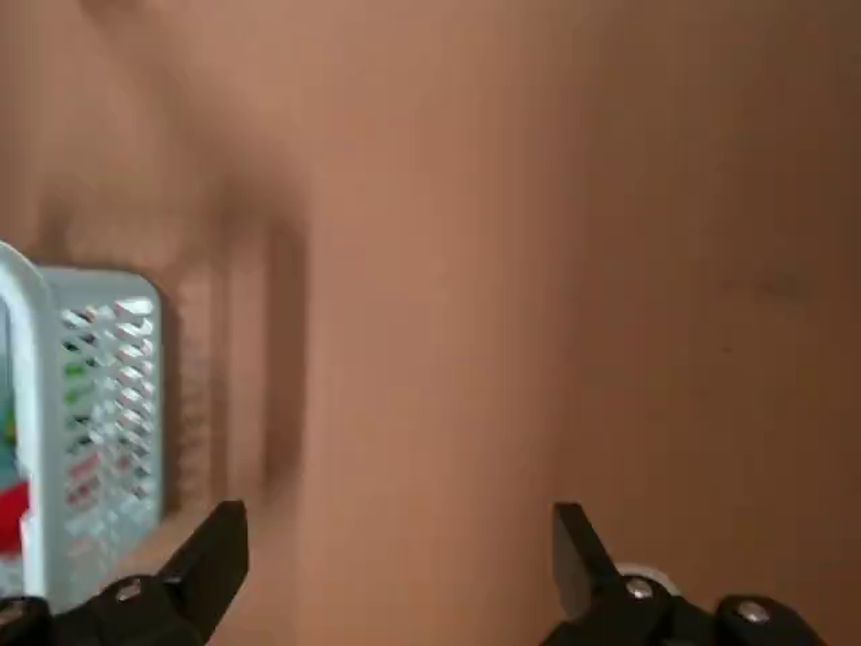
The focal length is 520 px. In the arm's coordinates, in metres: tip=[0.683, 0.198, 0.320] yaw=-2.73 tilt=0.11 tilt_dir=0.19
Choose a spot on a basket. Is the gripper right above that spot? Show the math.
Basket: at (94, 429)
Spot straight below the gripper: (462, 354)
Offset right in the picture ~ -0.243 m
Offset up in the picture ~ -0.034 m
Picture right, in the arm's axes = (cos(yaw), sin(yaw)) = (cos(-2.73), sin(-2.73)) = (-0.916, -0.400)
Picture up, in the arm's axes = (-sin(yaw), cos(yaw)) = (0.400, -0.916)
Move = offset right * picture right + offset up * picture up = -0.243 * (-0.916, -0.400) + (-0.034) * (0.400, -0.916) = (0.209, 0.128) m
Goal = tip + move = (0.683, 0.198) + (0.209, 0.128) = (0.892, 0.326) m
Distance to move = sqrt(0.209**2 + 0.128**2) = 0.245 m
Lined up (within 0.02 m)? 0.245 >= 0.02, so no
